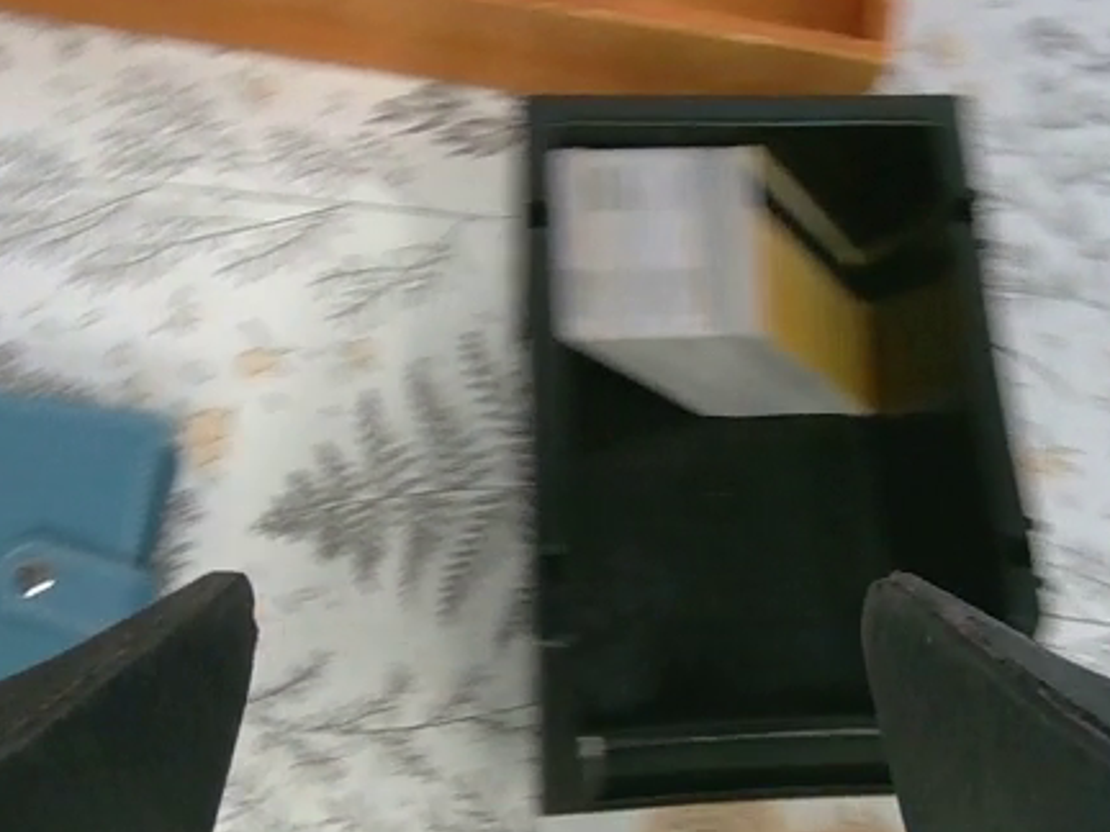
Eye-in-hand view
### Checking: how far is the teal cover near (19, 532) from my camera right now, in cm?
31 cm

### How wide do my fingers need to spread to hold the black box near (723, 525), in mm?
114 mm

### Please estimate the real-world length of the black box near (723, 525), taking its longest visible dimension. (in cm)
18 cm

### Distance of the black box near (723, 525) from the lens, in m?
0.34 m

